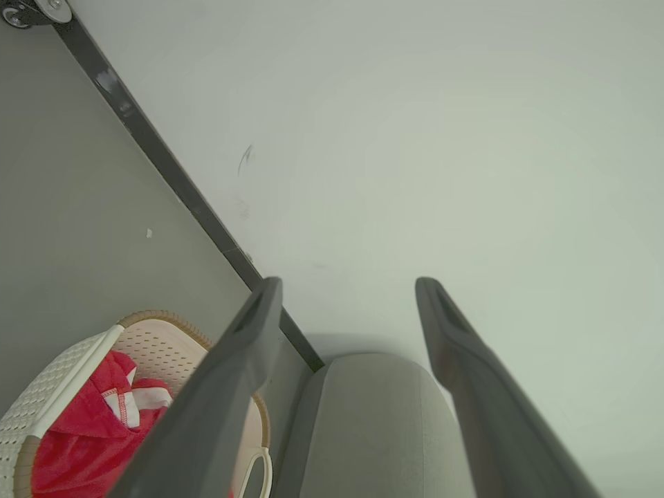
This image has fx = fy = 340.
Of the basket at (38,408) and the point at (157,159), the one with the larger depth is the point at (157,159).
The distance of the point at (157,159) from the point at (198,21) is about 25.7 centimeters.
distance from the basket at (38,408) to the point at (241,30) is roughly 49.9 centimeters
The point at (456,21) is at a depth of 42.0 centimeters.
